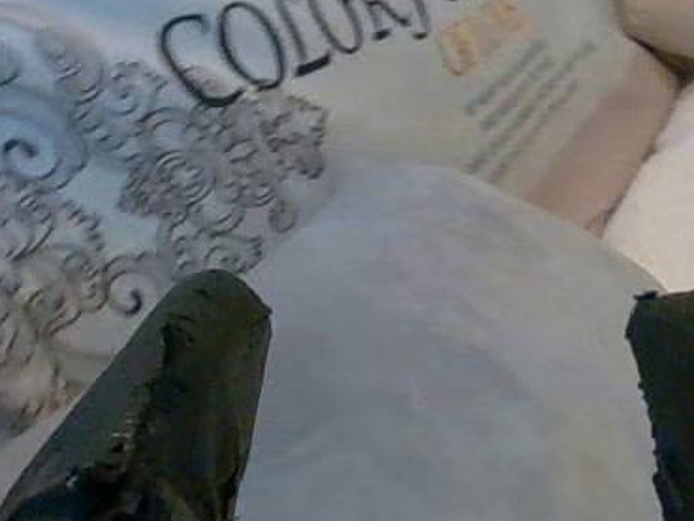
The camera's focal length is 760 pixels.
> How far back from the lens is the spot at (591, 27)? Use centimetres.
85.4 centimetres
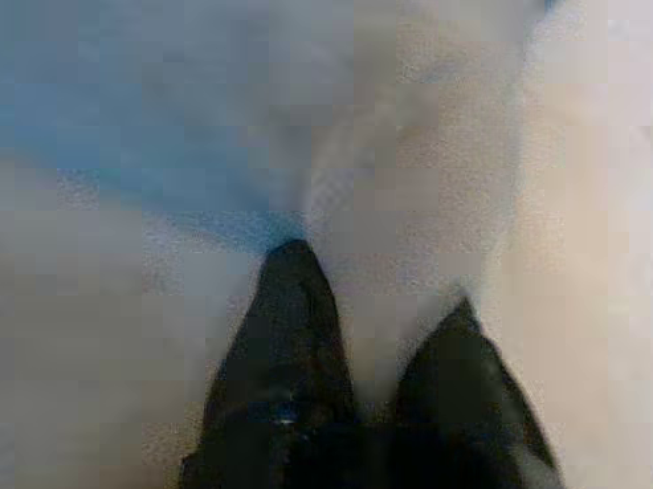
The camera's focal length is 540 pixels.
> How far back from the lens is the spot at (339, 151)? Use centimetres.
8.8 centimetres
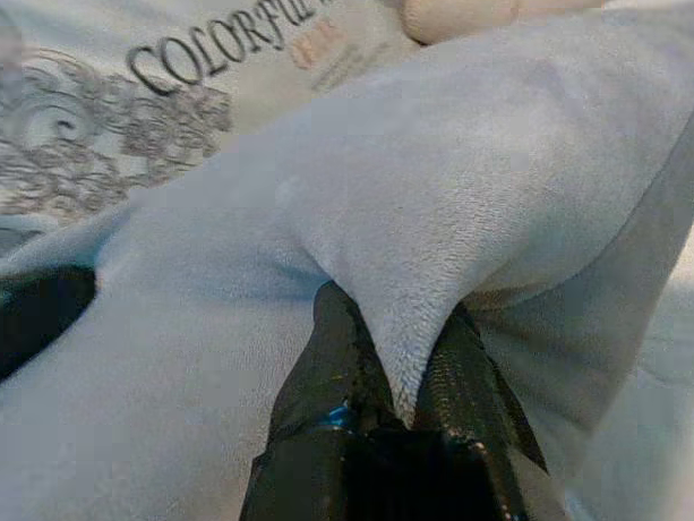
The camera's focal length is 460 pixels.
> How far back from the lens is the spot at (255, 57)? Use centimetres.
61.2 centimetres
